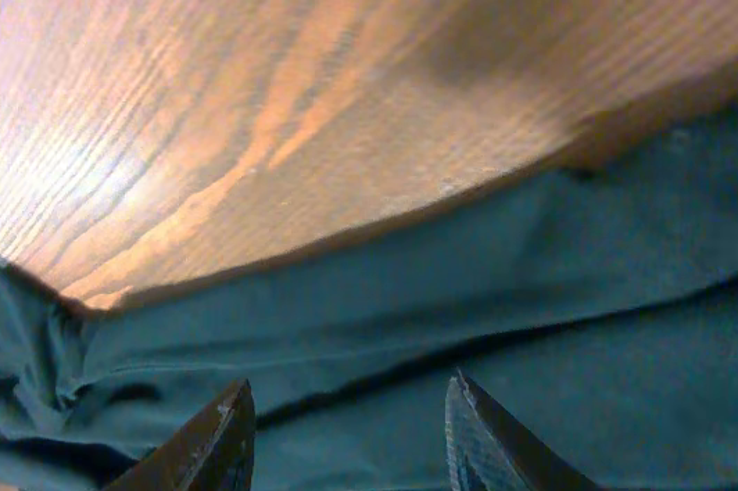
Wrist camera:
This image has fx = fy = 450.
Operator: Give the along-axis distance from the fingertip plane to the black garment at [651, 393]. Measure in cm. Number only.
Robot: 5.5
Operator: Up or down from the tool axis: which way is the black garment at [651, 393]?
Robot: down
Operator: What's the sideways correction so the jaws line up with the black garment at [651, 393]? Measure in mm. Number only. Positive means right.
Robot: 111
